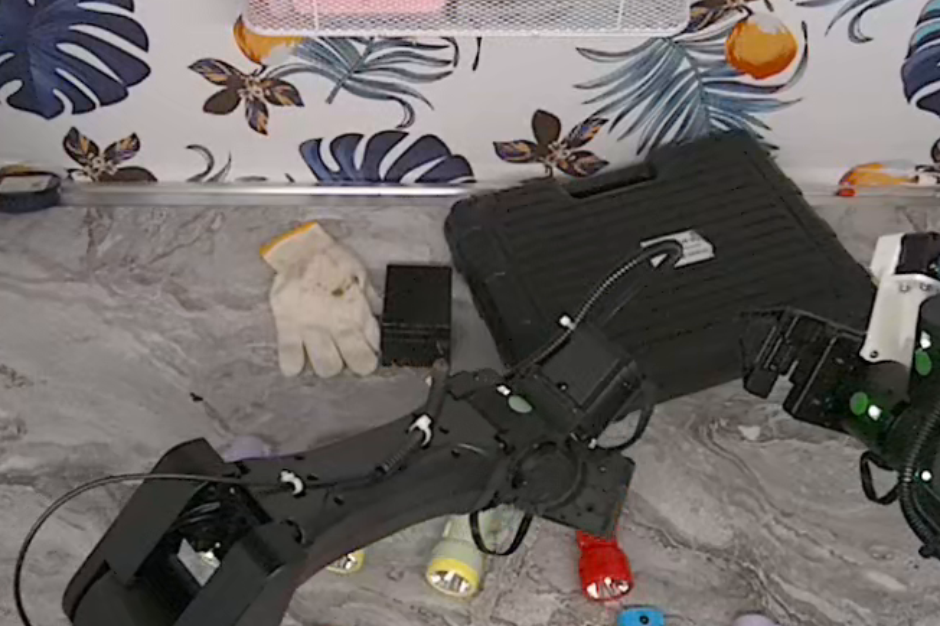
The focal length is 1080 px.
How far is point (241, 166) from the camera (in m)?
1.28
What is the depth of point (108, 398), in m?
1.07
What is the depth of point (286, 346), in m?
1.10
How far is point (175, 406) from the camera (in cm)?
107.0
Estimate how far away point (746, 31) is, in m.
1.11
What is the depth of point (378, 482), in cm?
58.1
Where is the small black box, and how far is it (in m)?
(417, 326), 1.067 m
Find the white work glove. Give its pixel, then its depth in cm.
(326, 313), 112.5 cm
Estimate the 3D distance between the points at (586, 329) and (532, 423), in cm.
9.7
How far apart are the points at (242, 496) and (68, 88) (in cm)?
78.7
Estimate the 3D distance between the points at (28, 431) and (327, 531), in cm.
60.2
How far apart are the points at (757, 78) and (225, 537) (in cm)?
85.0
